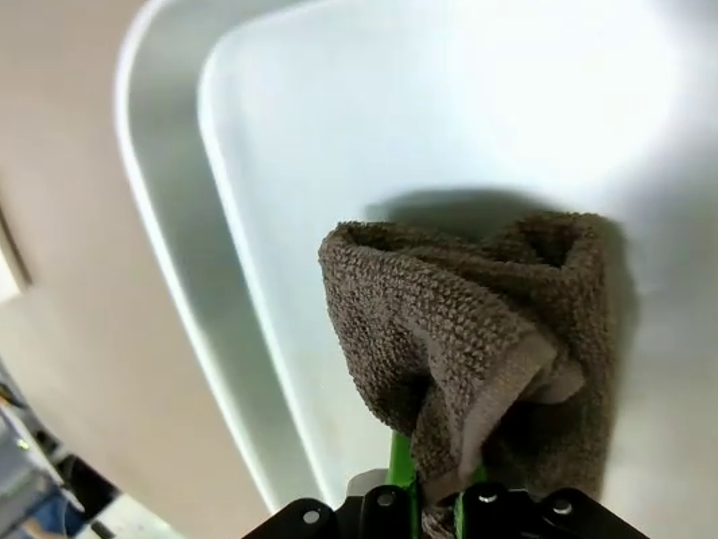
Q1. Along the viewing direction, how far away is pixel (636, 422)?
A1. About 12.2 centimetres

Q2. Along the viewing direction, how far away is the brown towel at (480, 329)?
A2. About 10.0 centimetres

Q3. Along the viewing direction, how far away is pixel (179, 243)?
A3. About 17.0 centimetres

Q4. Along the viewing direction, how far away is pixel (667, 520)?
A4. About 12.8 centimetres

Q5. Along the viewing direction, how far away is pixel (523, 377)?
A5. About 9.7 centimetres

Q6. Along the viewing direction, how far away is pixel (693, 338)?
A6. About 10.4 centimetres

